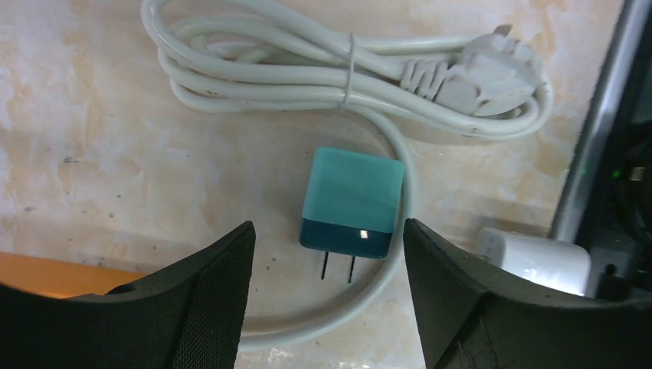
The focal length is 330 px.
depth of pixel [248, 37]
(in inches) around 5.4 in
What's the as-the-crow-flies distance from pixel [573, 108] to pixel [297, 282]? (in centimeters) around 17.3 cm
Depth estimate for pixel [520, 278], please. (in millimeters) around 84 mm
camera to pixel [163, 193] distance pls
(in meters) around 0.162 m
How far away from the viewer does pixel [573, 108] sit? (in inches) around 6.9 in
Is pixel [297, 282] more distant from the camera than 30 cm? no
